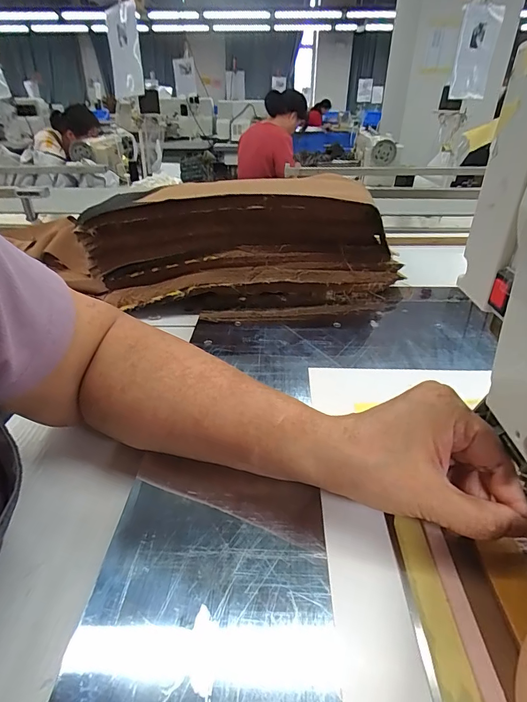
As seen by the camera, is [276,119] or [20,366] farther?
[276,119]

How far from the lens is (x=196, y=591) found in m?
0.21

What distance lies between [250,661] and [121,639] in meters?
0.07

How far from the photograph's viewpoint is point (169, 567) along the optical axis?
8.86 inches

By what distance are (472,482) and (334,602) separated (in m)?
0.10

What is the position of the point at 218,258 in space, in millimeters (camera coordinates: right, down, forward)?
(-62, -127, 537)

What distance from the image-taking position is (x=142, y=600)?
21.0 cm

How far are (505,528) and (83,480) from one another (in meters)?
0.29

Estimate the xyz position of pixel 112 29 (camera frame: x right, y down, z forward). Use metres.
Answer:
(-0.550, -1.174, 1.425)

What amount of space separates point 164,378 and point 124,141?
214.1 centimetres

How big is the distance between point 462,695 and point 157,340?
0.27 meters

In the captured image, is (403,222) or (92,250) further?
(403,222)

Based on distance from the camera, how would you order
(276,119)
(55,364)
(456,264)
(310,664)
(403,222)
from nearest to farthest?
1. (310,664)
2. (55,364)
3. (456,264)
4. (403,222)
5. (276,119)

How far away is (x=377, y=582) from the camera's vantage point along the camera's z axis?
217 millimetres

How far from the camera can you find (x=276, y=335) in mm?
449

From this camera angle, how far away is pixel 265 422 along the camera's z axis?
24.9 cm

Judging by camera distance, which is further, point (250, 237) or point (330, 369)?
point (250, 237)

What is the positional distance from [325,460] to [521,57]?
0.734 feet

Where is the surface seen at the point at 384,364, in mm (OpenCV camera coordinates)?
(122, 14, 397)

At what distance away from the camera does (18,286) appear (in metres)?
0.26

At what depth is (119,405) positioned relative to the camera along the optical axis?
285mm

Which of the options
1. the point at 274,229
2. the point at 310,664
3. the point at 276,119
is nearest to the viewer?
the point at 310,664

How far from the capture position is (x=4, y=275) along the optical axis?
9.63 inches
